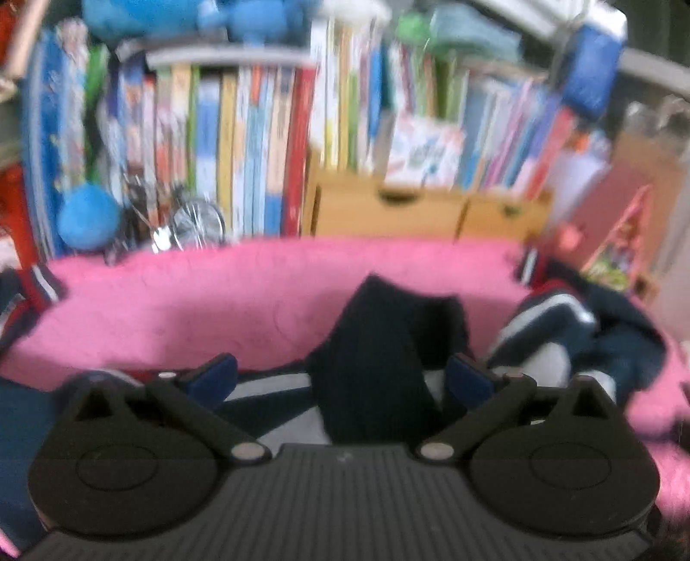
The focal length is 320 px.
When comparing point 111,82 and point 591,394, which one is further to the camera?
point 111,82

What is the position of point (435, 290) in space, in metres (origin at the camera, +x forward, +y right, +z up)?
(0.372, 0.107, -0.012)

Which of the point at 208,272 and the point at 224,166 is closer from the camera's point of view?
the point at 208,272

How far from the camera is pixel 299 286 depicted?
0.321 meters

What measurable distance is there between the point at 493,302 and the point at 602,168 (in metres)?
0.404

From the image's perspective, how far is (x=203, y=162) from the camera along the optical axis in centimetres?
34.8

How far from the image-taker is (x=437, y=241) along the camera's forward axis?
1.555ft

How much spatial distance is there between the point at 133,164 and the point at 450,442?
394 mm

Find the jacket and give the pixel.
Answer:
(380, 354)

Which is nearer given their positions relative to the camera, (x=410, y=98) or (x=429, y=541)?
(x=429, y=541)

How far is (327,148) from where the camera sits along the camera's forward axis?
421 mm

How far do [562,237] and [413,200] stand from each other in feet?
0.950

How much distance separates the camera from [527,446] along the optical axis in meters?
0.054

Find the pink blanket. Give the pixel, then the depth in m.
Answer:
[194,311], 0.266 m

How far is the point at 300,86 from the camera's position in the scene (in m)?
0.330

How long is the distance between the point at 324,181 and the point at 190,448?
1.195ft

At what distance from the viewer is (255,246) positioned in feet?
1.205

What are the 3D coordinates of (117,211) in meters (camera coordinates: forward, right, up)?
(0.270, -0.237, 0.072)

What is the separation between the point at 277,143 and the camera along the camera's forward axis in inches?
14.38
